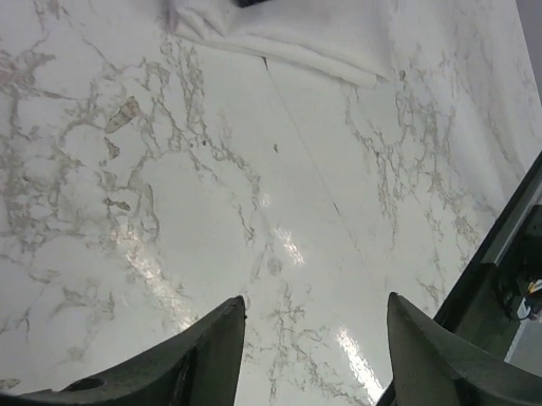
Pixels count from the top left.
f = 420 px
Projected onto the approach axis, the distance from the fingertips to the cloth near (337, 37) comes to 0.250 m.
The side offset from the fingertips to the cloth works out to 0.017 m right.
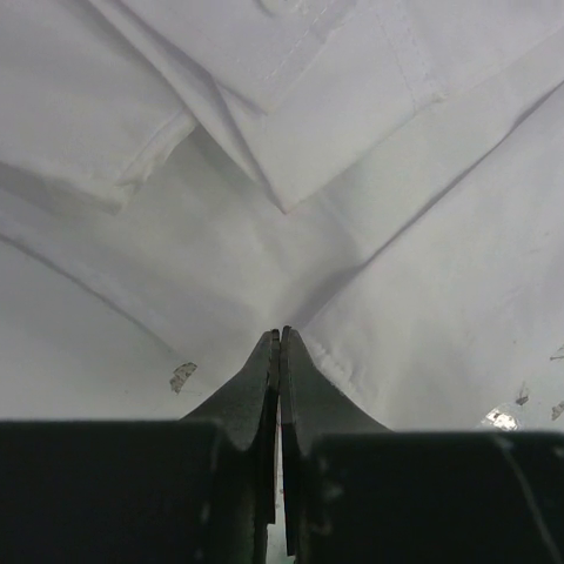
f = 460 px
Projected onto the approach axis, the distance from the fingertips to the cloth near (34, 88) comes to 0.027 m.
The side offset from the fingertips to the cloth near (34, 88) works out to 0.060 m left.
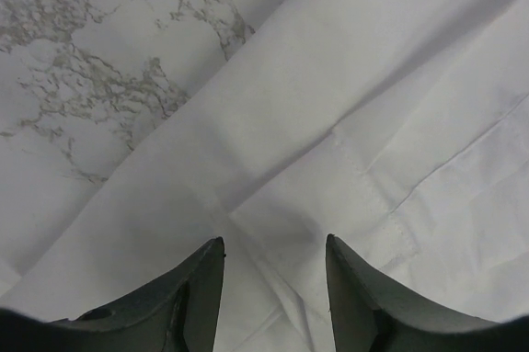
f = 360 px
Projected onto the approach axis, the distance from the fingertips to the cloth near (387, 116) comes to 0.051 m.
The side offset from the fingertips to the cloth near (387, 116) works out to 0.051 m right.
